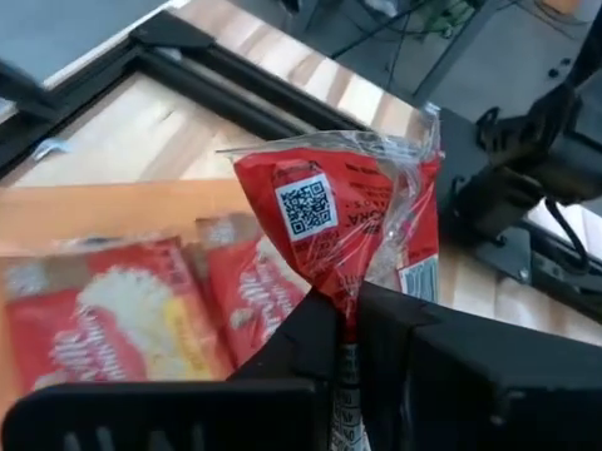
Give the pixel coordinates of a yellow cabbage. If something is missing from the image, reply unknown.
unknown
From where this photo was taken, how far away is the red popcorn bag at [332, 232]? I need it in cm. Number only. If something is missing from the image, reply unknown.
10.4
